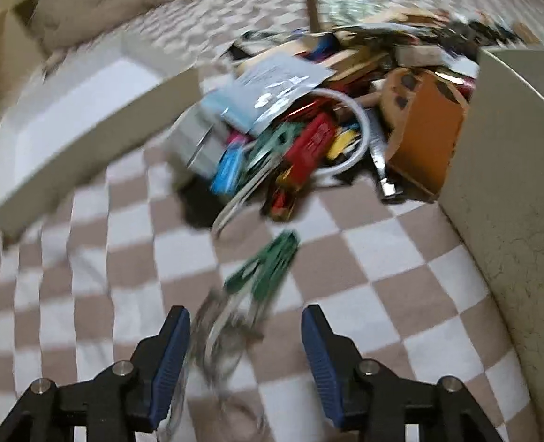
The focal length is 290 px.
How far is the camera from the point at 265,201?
0.658ft

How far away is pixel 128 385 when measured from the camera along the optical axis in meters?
0.064

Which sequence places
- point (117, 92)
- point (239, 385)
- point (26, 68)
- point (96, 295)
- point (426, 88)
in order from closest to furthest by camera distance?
point (239, 385), point (96, 295), point (426, 88), point (117, 92), point (26, 68)

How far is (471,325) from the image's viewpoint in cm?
12.9

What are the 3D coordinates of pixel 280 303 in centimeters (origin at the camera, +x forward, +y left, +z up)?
(15.7, -0.5, -4.6)

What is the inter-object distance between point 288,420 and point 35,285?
223mm

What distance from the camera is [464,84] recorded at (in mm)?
208

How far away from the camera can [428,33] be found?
0.718 feet

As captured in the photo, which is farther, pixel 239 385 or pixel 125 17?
pixel 125 17

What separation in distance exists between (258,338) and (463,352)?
11.8 centimetres

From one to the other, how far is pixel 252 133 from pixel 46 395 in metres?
0.205

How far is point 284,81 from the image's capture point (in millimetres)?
219

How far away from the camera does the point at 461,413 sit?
54 millimetres

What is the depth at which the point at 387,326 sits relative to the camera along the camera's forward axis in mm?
141

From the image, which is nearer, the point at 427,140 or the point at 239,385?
the point at 239,385

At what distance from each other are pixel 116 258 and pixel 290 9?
19.24 inches

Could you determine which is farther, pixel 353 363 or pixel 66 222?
pixel 66 222

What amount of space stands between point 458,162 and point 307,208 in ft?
0.344

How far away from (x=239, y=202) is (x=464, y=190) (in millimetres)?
149

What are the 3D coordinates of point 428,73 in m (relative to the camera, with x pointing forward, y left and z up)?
(0.208, -0.144, 0.133)

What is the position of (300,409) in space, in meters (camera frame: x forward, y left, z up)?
(0.121, -0.017, -0.093)

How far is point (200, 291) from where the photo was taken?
0.546 ft

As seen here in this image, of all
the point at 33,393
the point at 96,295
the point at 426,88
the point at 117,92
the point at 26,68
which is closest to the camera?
the point at 33,393
